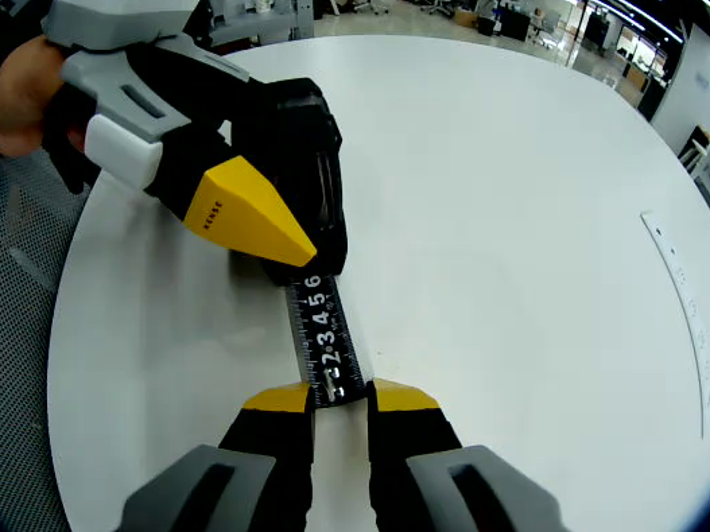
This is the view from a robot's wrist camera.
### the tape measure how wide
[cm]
2.3

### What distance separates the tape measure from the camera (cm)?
12.1

